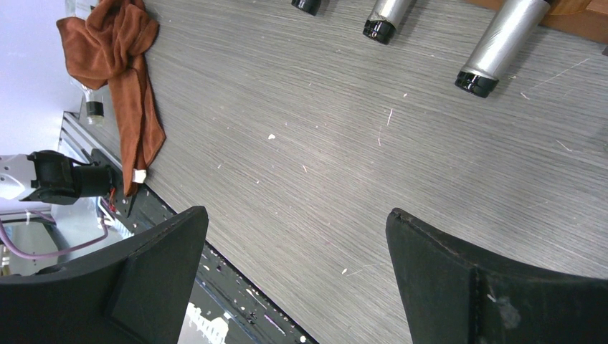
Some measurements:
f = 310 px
- far object the spot at pixel (503, 309) vs the spot at pixel (330, 304): The spot at pixel (330, 304)
- the spot at pixel (599, 226) minus the spot at pixel (69, 292) depth: 159 millimetres
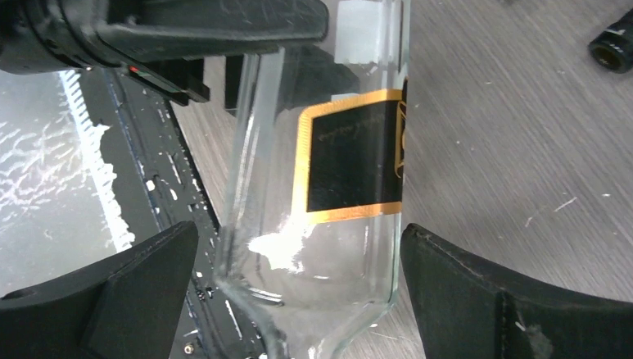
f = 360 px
- far object the spot at pixel (177, 352) vs the spot at pixel (33, 302): The spot at pixel (177, 352)
- the spot at pixel (120, 237) minus the spot at pixel (558, 108) depth: 118 millimetres
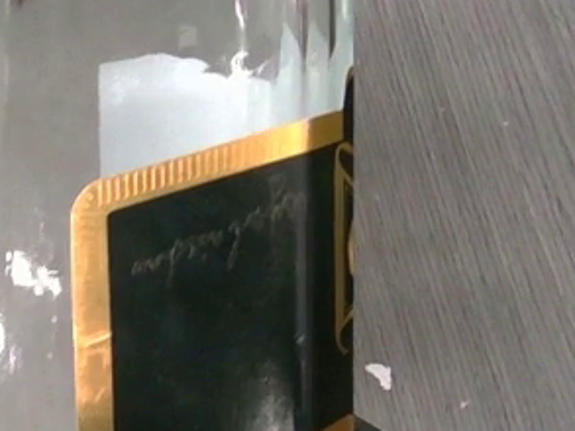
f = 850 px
- far object the spot at pixel (464, 8) vs the spot at pixel (179, 167): The spot at pixel (464, 8)
- the spot at pixel (522, 198) minus the spot at pixel (318, 22) depth: 199 millimetres
